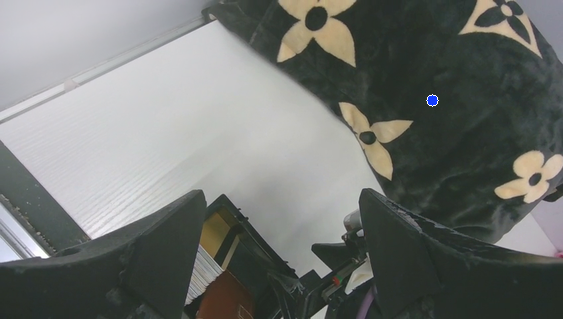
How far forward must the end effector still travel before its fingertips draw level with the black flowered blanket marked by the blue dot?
24.3 cm
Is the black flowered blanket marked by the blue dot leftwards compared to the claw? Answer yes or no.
no
